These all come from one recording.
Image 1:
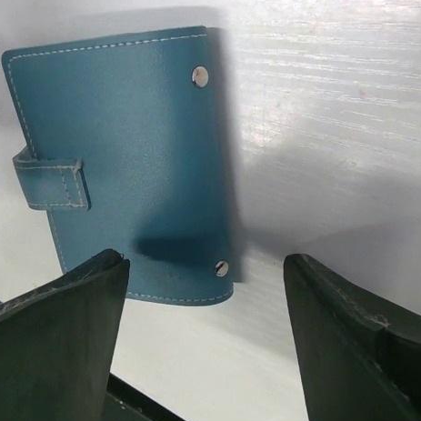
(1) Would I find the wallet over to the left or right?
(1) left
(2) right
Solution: (1)
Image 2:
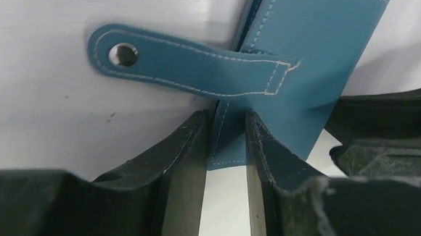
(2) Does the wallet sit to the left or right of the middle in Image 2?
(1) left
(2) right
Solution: (2)
